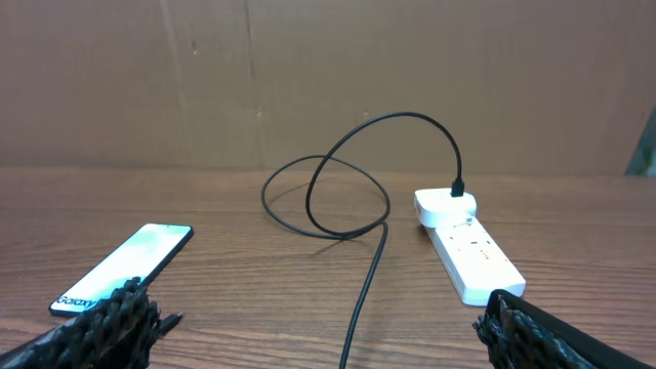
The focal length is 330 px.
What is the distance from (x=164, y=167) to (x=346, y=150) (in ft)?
1.212

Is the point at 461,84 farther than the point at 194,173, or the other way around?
the point at 194,173

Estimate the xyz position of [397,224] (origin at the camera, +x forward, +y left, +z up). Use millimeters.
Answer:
(461, -100, -58)

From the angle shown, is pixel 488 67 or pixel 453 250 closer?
pixel 453 250

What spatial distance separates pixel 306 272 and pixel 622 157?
1.927 ft

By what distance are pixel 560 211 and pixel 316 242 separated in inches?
14.07

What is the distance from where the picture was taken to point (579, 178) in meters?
0.573

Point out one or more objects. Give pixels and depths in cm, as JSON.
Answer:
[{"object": "cardboard wall", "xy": [306, 83], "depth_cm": 56.9}, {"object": "phone", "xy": [121, 269], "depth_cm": 37.8}]

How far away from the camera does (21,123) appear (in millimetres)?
658

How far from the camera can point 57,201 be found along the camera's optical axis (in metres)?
0.550

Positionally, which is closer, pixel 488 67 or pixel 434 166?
pixel 488 67

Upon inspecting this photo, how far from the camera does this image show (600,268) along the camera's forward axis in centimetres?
37.0

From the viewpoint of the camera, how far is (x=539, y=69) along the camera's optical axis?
52.3cm

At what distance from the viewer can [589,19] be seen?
487mm

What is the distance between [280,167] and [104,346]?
0.578m

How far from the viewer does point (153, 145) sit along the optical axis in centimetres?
64.9

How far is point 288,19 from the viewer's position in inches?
20.76

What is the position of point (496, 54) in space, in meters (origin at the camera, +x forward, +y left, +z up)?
(0.520, -0.271, 0.203)
